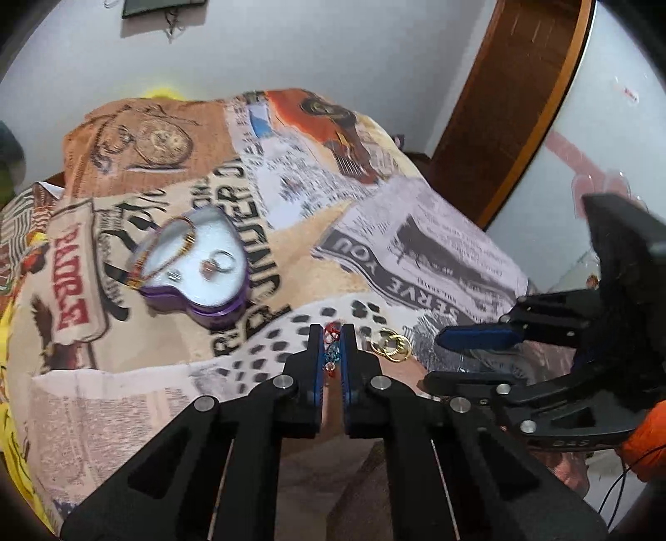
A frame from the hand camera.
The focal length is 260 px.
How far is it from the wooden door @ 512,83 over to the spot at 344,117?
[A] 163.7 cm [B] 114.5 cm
[A] 163.7 cm
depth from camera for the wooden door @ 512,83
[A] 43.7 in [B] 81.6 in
[A] 43.7 in
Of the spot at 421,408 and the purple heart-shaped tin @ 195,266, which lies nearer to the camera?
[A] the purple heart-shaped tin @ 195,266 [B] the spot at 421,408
[B] the spot at 421,408
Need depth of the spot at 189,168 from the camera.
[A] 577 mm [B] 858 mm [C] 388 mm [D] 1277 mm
[C] 388 mm
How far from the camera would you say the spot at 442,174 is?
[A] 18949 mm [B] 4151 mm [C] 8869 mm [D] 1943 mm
[D] 1943 mm
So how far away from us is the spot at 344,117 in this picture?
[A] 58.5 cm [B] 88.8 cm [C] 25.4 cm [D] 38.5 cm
[A] 58.5 cm
